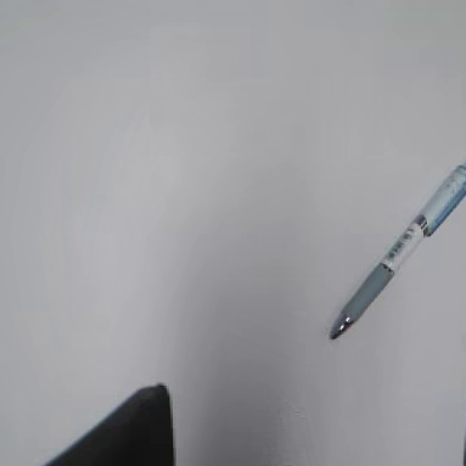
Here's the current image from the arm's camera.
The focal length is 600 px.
Give the along-axis distance from the fingertip plane to the blue-grey pen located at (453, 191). No need to be exact.
=> 11 inches.
gripper has to go left to reach the blue-grey pen? Answer yes or no.
=> No.
